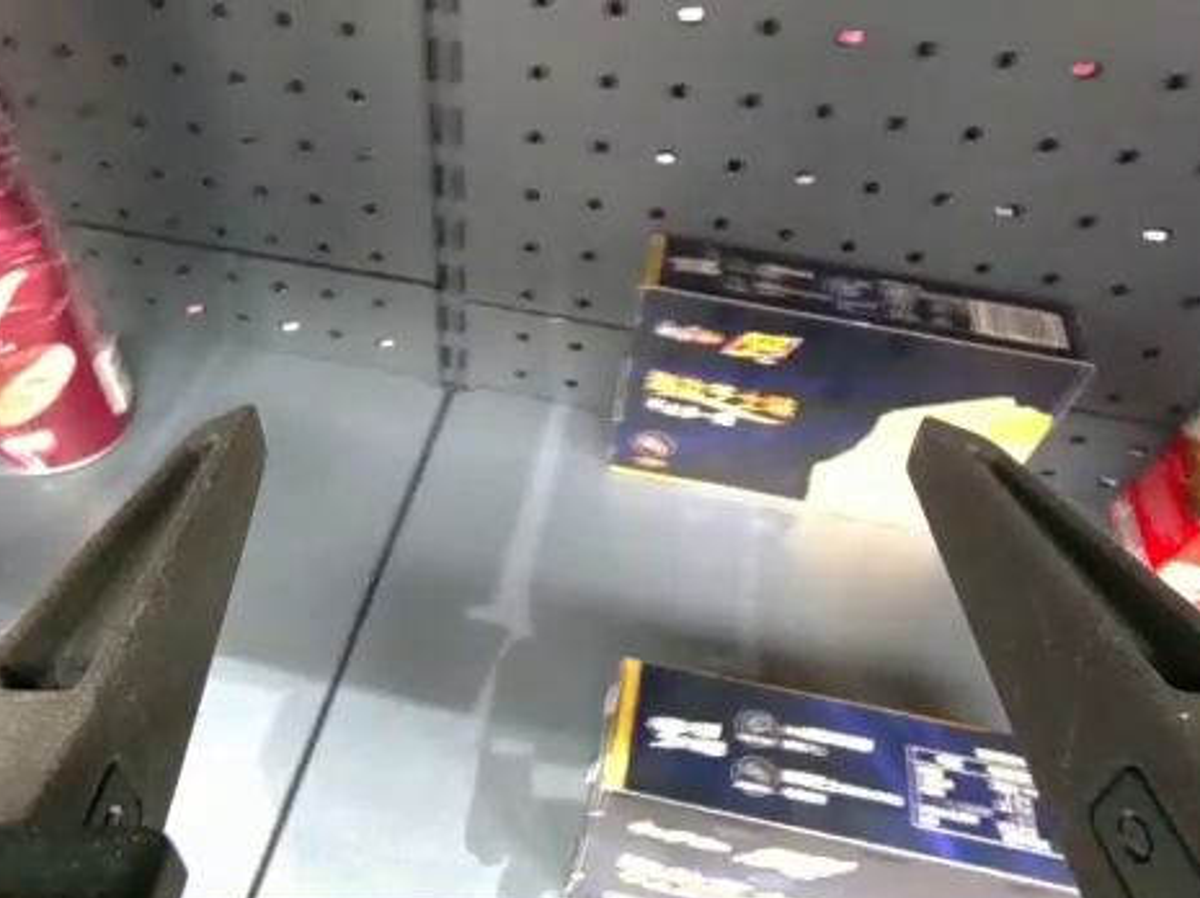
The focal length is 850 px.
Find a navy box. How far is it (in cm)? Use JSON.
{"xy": [798, 357], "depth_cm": 31.4}
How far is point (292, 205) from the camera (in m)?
0.36
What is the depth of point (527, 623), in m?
0.34
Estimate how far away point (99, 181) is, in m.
0.38
